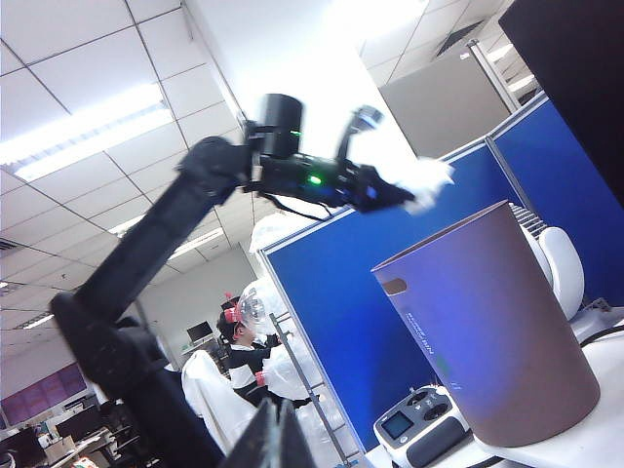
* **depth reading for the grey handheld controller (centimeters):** 70.7
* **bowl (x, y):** No bowl in view
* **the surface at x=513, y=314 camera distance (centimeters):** 49.7
